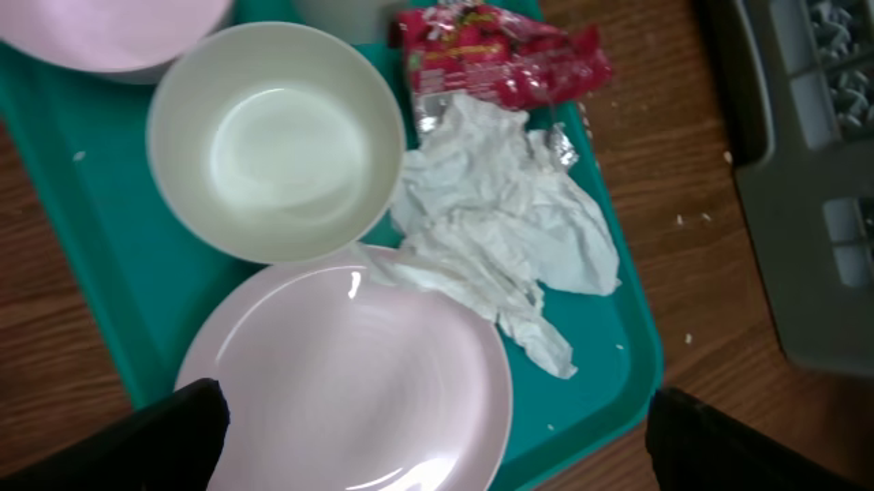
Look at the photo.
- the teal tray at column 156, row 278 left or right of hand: Left.
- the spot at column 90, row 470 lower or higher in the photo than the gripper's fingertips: Lower.
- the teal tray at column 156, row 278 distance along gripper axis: 14.0 cm.
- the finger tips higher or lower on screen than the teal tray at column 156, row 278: Lower.
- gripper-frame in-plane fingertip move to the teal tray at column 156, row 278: 15.6 cm to the left and 5.1 cm down.
